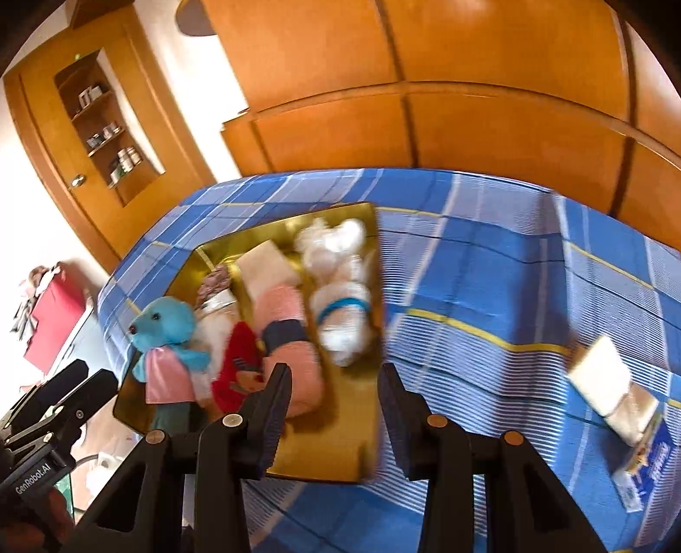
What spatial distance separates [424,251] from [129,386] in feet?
1.191

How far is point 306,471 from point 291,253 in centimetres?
25.5

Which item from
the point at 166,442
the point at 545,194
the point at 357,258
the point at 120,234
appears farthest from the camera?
the point at 120,234

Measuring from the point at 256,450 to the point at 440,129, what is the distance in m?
0.464

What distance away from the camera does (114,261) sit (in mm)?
1226

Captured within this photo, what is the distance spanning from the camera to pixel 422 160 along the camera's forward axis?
43.0 cm

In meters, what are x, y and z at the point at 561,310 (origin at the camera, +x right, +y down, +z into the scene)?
(0.200, 0.026, 0.178)

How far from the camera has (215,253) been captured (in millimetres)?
369

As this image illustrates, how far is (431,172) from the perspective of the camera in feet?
1.279

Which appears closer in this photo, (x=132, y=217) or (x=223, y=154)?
(x=132, y=217)

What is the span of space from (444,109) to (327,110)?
0.222m

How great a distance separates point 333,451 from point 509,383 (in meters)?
0.145

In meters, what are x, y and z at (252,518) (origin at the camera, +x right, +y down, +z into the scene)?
(-0.067, 0.184, 0.132)

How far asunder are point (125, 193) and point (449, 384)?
268.8cm

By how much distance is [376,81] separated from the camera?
356 mm

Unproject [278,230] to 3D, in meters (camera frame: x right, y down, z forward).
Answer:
(-0.080, -0.060, 0.334)

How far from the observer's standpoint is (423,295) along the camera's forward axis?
0.243 m

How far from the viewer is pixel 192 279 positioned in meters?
0.344

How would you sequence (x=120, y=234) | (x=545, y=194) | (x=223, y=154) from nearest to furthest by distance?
(x=545, y=194) < (x=120, y=234) < (x=223, y=154)

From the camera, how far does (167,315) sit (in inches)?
8.48

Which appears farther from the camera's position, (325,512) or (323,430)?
(323,430)

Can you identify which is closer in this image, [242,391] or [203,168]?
[242,391]

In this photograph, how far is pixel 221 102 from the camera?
3.827ft
